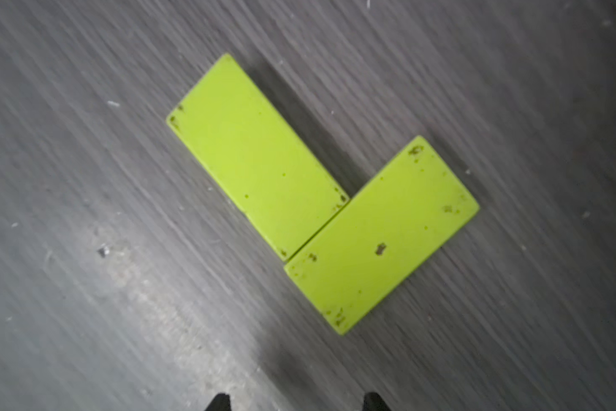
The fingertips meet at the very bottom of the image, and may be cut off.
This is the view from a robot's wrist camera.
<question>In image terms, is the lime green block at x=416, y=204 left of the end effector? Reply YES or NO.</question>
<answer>NO.</answer>
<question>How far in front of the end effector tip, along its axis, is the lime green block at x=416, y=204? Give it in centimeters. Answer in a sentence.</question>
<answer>Along where the gripper points, the separation between its tips and the lime green block at x=416, y=204 is 2.4cm.</answer>
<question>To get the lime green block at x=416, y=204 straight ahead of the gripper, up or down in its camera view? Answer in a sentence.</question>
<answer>In my own camera frame, to point at the lime green block at x=416, y=204 I have to go up.</answer>
